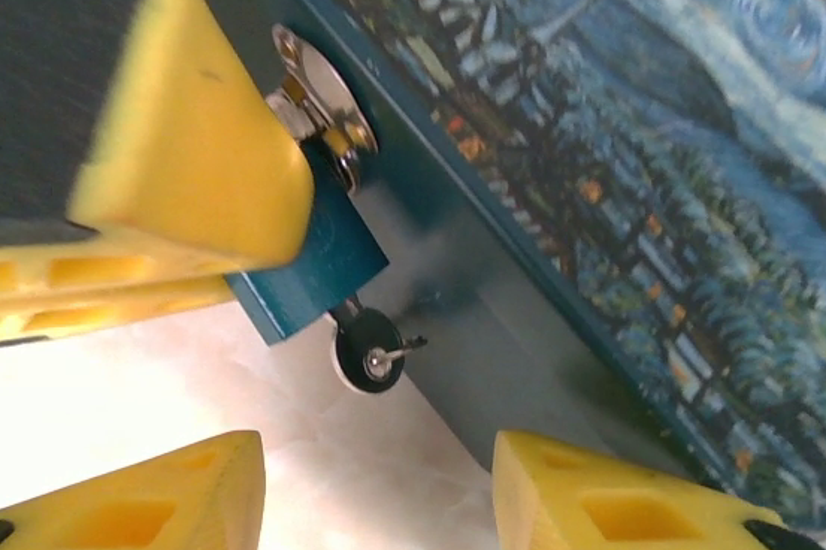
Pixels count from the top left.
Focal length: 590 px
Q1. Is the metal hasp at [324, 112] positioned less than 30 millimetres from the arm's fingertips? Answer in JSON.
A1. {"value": false}

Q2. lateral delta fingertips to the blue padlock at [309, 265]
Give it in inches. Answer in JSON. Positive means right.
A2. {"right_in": -0.4}

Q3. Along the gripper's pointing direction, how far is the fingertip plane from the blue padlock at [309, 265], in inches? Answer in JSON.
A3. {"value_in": 0.4}

